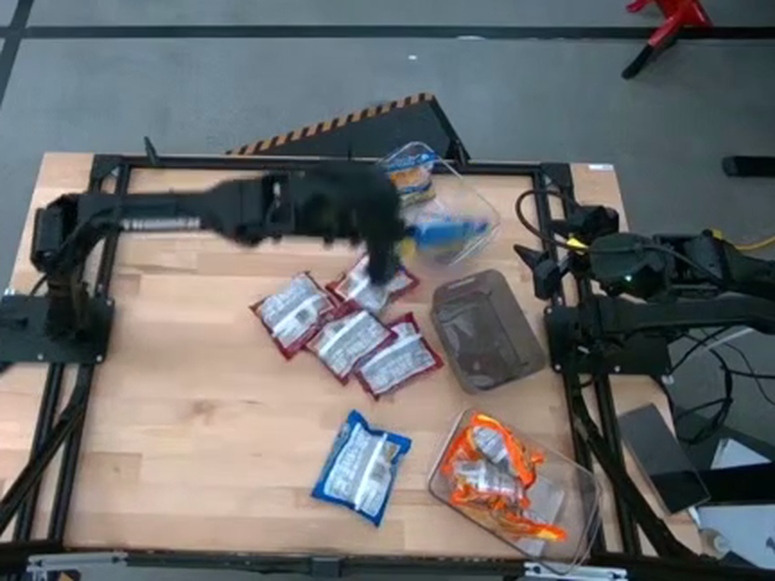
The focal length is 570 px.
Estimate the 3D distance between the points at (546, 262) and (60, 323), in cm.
74.3
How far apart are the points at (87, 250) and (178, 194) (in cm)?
13.0
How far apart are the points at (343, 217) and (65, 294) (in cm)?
43.2
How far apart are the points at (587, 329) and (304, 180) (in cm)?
56.0
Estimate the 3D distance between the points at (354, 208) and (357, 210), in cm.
0.7
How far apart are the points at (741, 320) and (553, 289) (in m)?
0.30
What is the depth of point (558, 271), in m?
0.80
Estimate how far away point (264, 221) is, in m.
0.67
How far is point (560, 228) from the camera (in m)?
0.90
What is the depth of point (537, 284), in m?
0.81
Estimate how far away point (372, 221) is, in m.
0.72
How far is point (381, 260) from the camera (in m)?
0.72
